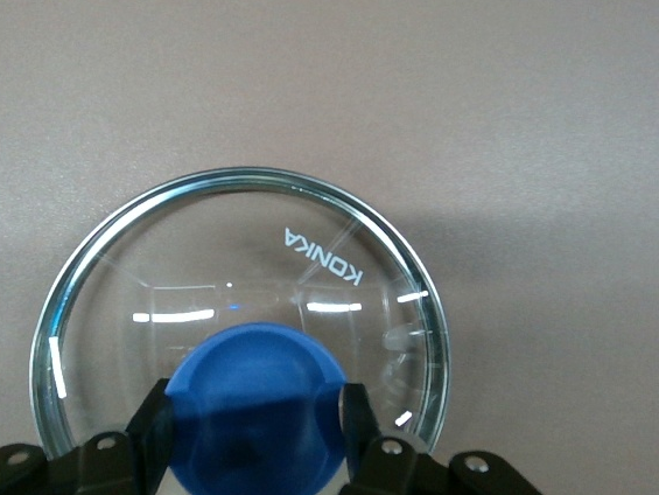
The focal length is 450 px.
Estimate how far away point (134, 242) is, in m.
0.190
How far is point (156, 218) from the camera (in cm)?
19.0
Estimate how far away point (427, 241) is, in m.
0.208
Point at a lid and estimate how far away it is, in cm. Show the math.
Pixel: (222, 250)
Edge pixels: (33, 346), (447, 346)
Apparent size = 447 − 33 = 414 px
True size ≈ 17.1 cm
Distance from the camera = focal length × true size ÷ apparent size = 450 × 17.1 ÷ 414 = 18.6 cm
